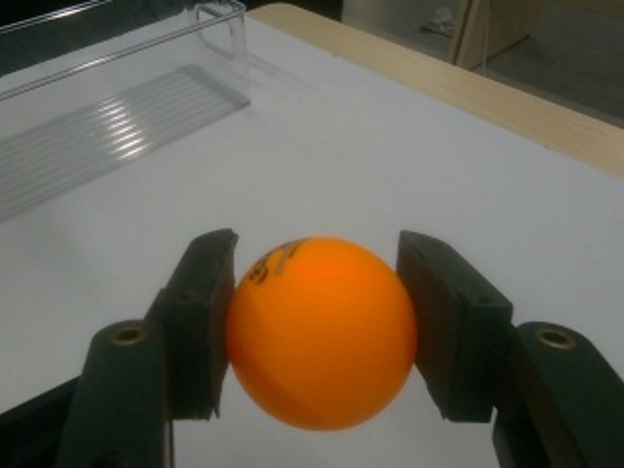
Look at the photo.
1. To pick up the orange ball located at (320, 326), how wide is it across?
I'd say 3.5 centimetres.
2. camera to the orange ball located at (320, 326) distance pls
Around 7.0 centimetres.
